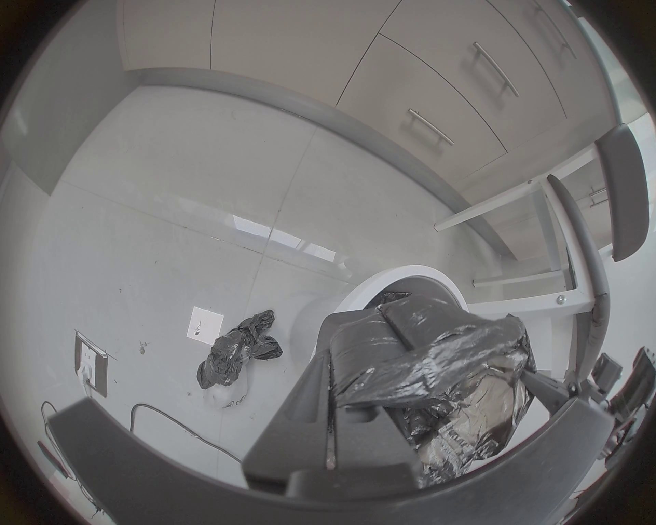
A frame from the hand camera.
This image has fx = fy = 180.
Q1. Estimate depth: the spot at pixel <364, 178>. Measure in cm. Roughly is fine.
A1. roughly 50 centimeters

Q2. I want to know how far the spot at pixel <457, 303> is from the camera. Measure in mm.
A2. roughly 192 millimeters

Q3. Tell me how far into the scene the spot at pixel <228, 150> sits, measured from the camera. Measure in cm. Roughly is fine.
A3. roughly 36 centimeters

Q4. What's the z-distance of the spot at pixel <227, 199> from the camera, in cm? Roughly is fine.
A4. roughly 35 centimeters

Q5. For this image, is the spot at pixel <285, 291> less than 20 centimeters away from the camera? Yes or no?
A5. no

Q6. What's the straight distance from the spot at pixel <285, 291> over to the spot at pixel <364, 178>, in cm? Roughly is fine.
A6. roughly 40 centimeters

